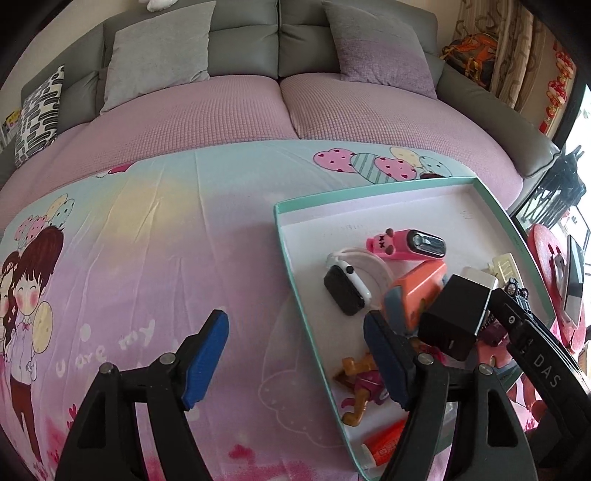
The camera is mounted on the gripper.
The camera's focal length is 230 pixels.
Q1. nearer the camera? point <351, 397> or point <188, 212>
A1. point <351, 397>

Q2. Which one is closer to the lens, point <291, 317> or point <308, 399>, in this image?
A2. point <308, 399>

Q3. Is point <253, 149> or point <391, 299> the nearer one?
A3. point <391, 299>

